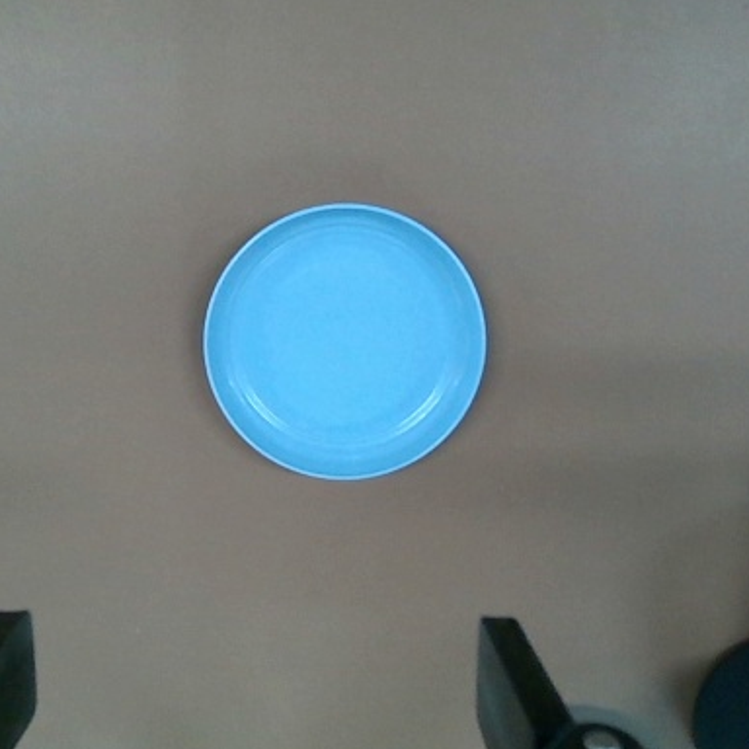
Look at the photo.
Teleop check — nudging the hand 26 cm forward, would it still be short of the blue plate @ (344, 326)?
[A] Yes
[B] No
[A]
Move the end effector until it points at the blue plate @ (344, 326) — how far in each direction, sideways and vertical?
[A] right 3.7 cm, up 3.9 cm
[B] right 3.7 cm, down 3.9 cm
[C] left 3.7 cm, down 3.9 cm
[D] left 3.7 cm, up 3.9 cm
[A]
